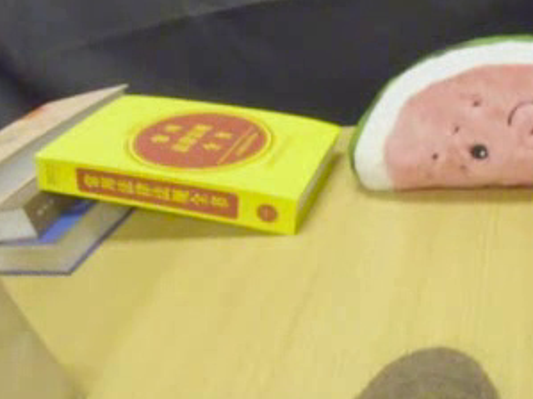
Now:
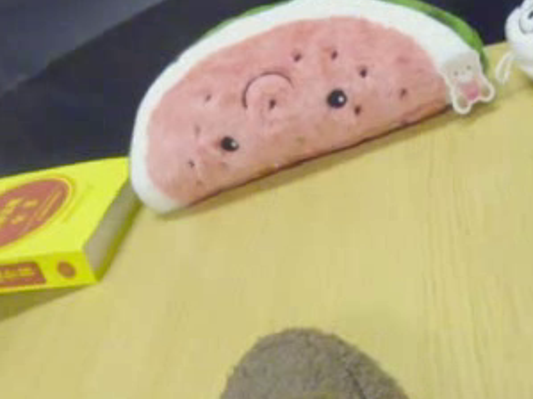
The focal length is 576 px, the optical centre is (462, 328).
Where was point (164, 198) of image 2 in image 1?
[384, 177]
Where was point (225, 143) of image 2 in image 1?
[476, 149]
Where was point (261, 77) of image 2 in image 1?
[531, 104]
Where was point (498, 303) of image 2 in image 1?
out of view
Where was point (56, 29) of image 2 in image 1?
out of view
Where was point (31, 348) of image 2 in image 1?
[198, 280]
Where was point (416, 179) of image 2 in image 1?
out of view
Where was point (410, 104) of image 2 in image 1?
out of view
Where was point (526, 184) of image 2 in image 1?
out of view
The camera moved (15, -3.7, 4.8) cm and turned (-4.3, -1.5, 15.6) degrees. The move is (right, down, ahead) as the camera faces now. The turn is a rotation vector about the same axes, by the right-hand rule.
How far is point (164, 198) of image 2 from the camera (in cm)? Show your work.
Same point in image 1: (384, 177)
Lens distortion: too large to triangulate
Depth by eye ≈ 42.4 cm
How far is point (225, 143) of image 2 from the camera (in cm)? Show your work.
Same point in image 1: (476, 149)
Lens distortion: too large to triangulate
Depth by eye ≈ 38.8 cm
